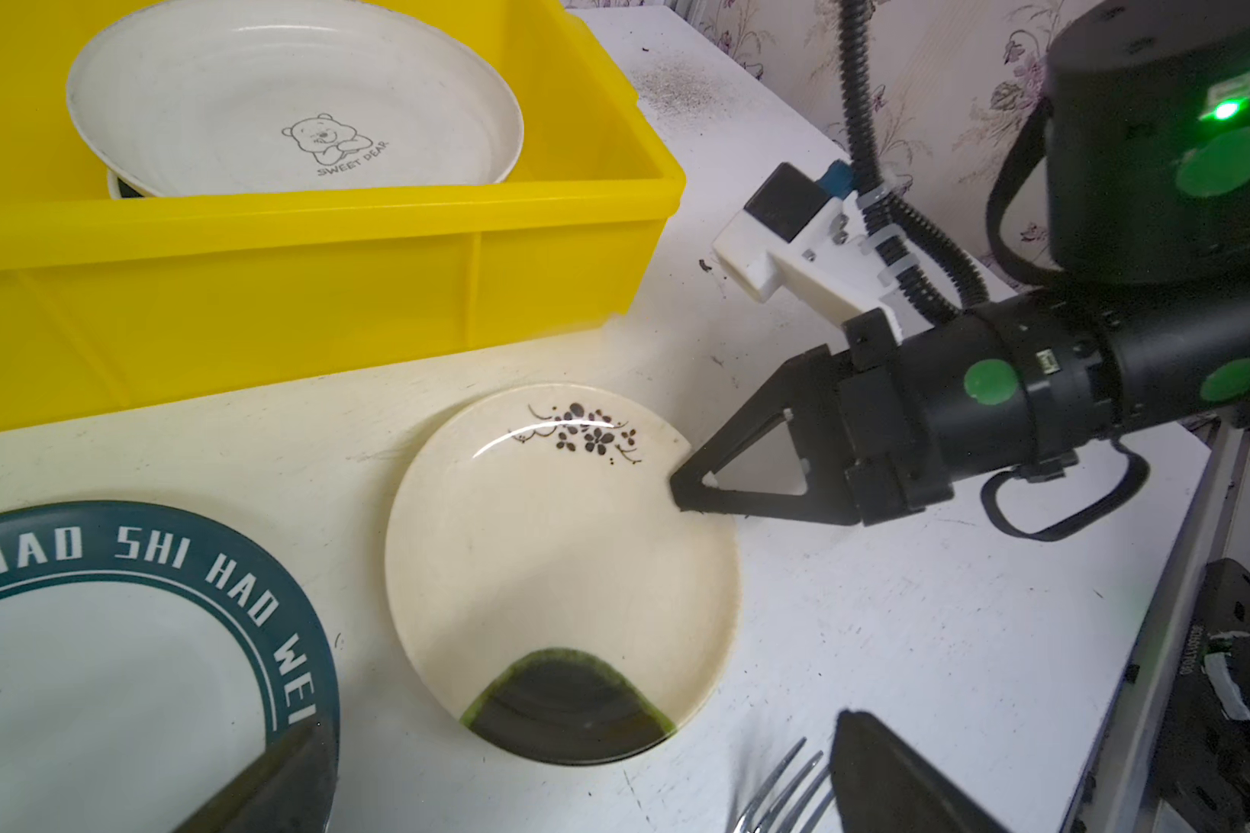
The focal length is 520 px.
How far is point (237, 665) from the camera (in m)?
0.187
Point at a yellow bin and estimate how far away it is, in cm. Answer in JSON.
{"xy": [56, 303], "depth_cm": 17.6}
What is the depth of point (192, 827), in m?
0.068
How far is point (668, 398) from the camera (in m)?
0.311
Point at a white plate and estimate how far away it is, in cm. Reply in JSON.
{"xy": [223, 97], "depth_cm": 27.1}
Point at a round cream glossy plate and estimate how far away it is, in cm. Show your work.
Position in the image: (564, 593)
Edges: (548, 385), (576, 763)
Apparent size = sqrt((576 - 548)^2 + (763 - 385)^2) = 379 px
Physical size ≈ 16.4 cm
Distance = focal length * physical size / apparent size = 520 * 16.4 / 379 = 22.5 cm
